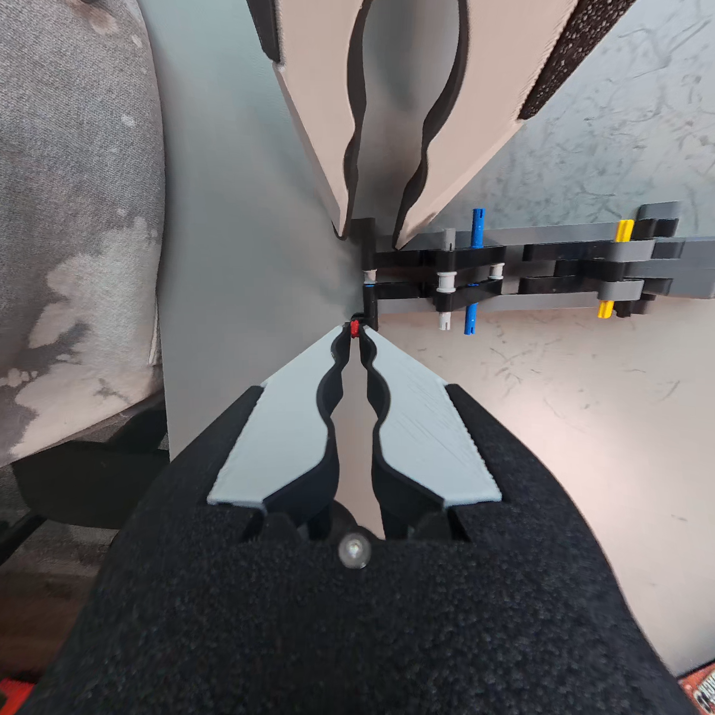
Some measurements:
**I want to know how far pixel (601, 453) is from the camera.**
0.211 meters.

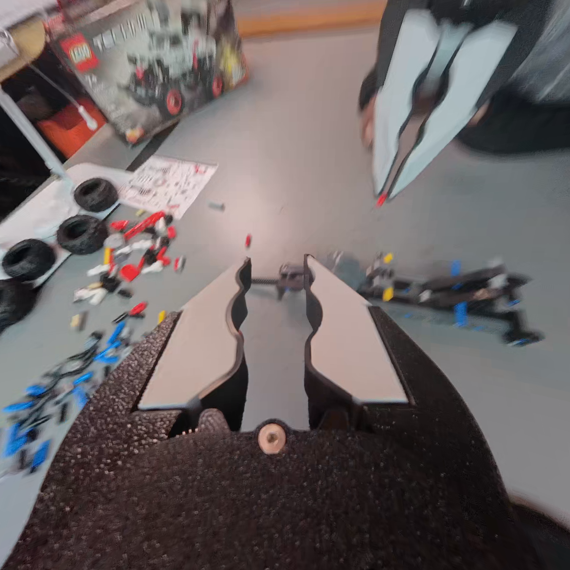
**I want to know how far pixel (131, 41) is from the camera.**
0.340 meters.

